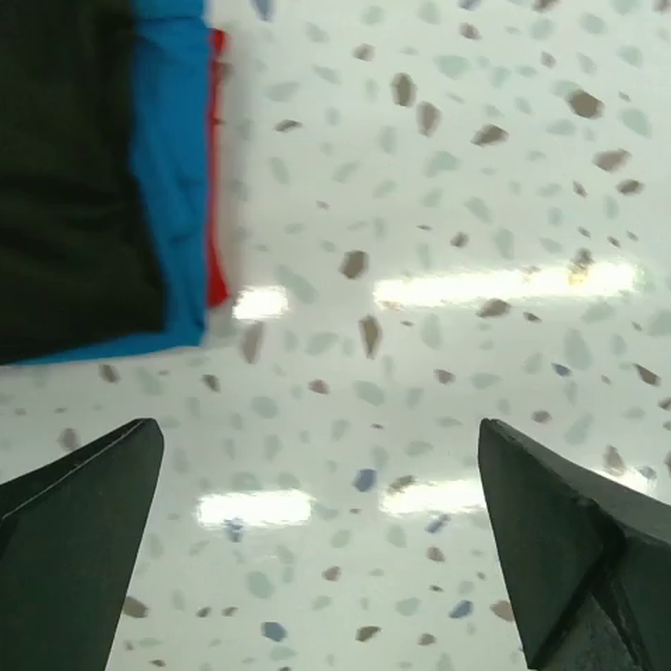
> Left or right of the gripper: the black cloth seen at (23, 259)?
Easy: left.
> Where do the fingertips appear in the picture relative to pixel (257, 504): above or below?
In the picture, the fingertips are above pixel (257, 504).
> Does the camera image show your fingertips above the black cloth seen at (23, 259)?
No.
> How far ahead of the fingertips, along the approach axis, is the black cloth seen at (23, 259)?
Around 10.9 cm to go.
